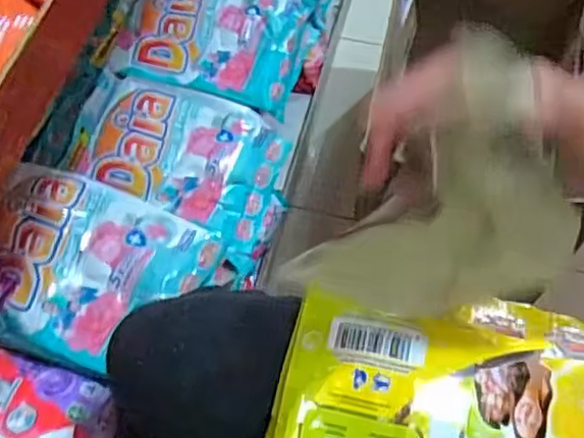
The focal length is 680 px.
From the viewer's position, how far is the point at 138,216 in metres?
0.58

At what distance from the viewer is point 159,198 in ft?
2.11

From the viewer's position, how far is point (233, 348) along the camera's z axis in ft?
1.43

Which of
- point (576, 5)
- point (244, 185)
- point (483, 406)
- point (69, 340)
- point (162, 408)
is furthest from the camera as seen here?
point (576, 5)

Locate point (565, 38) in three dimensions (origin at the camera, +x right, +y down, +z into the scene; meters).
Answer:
(0.456, -0.302, 1.119)

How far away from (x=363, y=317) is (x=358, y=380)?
0.04m

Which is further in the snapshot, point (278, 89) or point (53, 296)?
point (278, 89)

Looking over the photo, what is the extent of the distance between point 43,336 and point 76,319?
0.03 m

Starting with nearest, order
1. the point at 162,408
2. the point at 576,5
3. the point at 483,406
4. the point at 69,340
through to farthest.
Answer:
the point at 483,406 < the point at 162,408 < the point at 69,340 < the point at 576,5

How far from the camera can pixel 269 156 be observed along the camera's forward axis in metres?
0.70

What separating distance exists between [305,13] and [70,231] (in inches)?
13.87

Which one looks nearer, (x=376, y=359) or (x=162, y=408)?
(x=376, y=359)

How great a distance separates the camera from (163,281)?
559 millimetres

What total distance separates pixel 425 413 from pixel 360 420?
33 millimetres

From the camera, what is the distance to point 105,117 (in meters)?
0.69

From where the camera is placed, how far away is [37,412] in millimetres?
500

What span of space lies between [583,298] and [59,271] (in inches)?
32.83

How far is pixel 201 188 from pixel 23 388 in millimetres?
236

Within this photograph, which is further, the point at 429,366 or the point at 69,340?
the point at 69,340

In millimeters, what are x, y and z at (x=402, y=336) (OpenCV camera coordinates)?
(60, 64, 368)

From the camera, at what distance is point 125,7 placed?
737 millimetres

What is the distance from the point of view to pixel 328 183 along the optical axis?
118.8 cm

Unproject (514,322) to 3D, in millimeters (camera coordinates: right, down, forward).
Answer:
(130, 60, 397)
